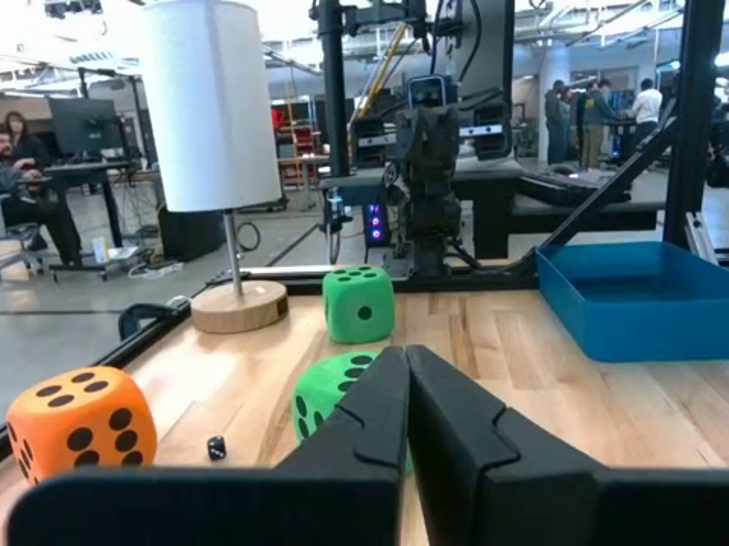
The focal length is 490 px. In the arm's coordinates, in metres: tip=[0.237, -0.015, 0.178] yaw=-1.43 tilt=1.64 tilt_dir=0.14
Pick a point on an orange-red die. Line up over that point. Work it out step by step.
Orange-red die: pixel (81, 425)
Going straight down, the gripper lands: below the image
Offset right in the image ≈ -0.219 m
Offset up in the image ≈ 0.200 m
Image right, in the arm's axes = (cos(yaw), sin(yaw)) = (cos(-1.43), sin(-1.43)) = (0.140, -0.990)
Image up, in the arm's axes = (-sin(yaw), cos(yaw)) = (0.990, 0.140)
Move = offset right × image right + offset up × image up = -0.219 × (0.140, -0.990) + 0.200 × (0.990, 0.140) = (0.167, 0.245) m
New position = tip + move = (0.237, -0.015) + (0.167, 0.245) = (0.404, 0.230) m
Length of the move = √(0.167² + 0.245²) = 0.297 m
Already lined up (within 0.02 m)? 0.297 ≥ 0.02, so no
